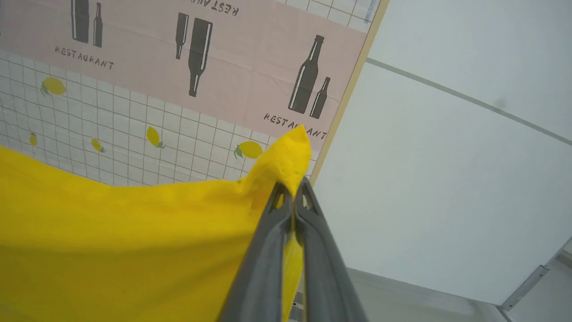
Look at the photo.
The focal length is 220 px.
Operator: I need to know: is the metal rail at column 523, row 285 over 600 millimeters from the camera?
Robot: yes
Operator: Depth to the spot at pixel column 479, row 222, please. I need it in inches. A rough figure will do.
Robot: 34 inches
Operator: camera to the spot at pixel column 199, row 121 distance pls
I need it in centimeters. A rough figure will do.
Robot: 61 centimeters
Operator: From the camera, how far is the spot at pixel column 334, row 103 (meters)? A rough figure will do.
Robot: 0.57 meters
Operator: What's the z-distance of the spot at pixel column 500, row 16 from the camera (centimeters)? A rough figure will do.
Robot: 60 centimeters
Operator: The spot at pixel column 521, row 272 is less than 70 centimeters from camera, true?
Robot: no
